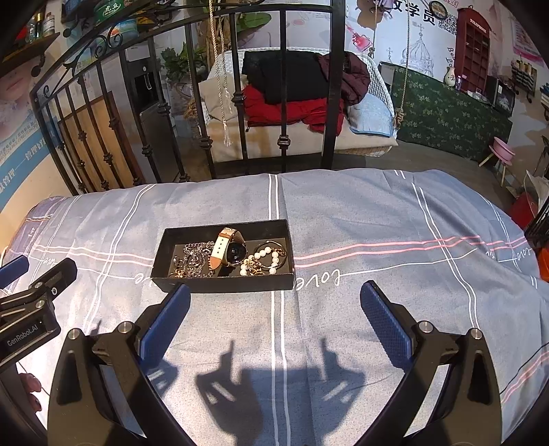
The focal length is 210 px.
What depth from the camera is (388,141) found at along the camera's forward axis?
92.5 centimetres

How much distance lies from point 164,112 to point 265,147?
23.97 inches

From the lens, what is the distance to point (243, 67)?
1023mm

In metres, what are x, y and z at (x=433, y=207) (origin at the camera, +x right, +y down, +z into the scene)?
(0.329, -0.031, 0.343)

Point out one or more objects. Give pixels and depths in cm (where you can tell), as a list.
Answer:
- black tray [226,282]: 25.6 cm
- white bead bracelet [262,260]
- sheet [394,233]: 31.7 cm

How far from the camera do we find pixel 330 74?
0.386m

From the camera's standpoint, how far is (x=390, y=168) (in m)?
1.332

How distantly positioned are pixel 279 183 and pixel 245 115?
2.630 feet

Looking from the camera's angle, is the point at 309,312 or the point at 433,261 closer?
the point at 309,312

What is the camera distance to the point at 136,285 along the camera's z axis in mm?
275

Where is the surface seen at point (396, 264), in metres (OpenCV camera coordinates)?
(0.184, 0.064, 0.274)

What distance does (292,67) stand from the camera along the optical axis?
95.5cm

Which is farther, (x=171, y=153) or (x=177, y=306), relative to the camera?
(x=171, y=153)

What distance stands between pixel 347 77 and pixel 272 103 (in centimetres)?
48.7

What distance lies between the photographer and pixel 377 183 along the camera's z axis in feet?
1.306

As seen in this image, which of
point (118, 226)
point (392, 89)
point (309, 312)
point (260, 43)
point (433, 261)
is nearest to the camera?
point (309, 312)

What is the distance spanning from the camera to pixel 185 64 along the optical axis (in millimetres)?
1346

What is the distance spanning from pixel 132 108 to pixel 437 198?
50.36 inches
